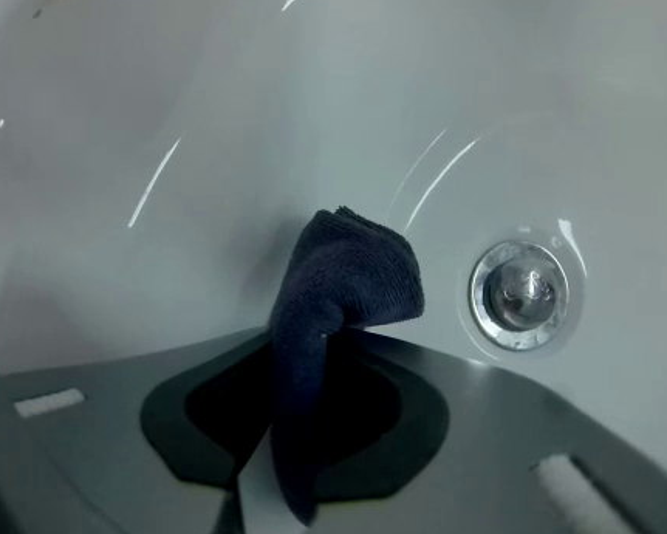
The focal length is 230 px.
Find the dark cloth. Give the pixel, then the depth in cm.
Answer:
[344,271], 9.1 cm

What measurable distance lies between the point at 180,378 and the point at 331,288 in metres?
0.060

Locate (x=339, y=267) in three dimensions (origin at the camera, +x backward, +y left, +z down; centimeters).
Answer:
(-9.2, -0.2, 0.0)

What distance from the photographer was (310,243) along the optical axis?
0.101m

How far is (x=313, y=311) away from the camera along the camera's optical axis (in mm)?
91

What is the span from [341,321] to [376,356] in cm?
2.0

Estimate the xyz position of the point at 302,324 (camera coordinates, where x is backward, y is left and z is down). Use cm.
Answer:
(-9.1, 1.2, 2.2)

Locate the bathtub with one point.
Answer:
[198, 54]

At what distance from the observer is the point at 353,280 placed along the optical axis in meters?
0.092

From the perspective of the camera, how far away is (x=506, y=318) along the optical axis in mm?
134

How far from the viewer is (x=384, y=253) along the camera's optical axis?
95 mm

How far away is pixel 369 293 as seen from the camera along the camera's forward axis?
9.5 centimetres

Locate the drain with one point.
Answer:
[522,293]

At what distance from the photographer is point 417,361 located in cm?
7.7

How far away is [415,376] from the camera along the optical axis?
6.9cm
